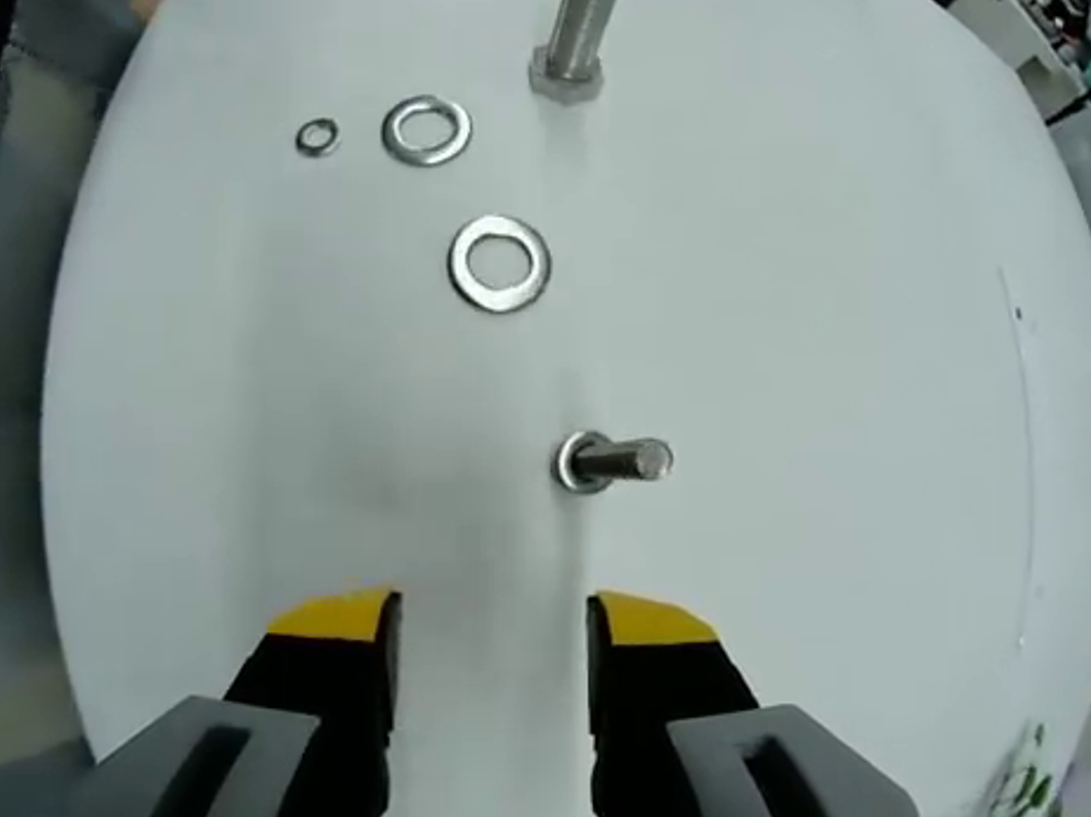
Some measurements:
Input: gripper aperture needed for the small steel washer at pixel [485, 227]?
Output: I'd estimate 3.4 centimeters.
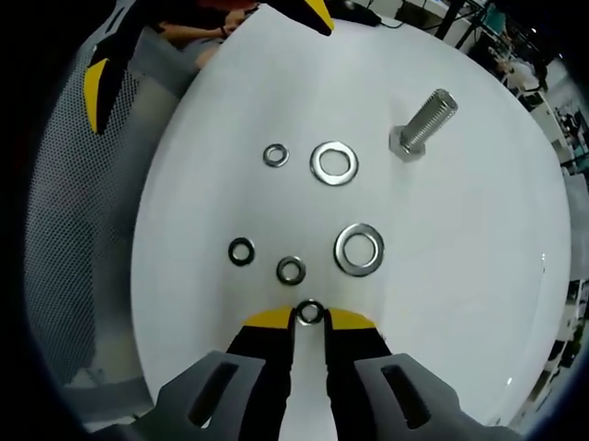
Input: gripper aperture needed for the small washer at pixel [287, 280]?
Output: I'd estimate 1.9 centimeters.
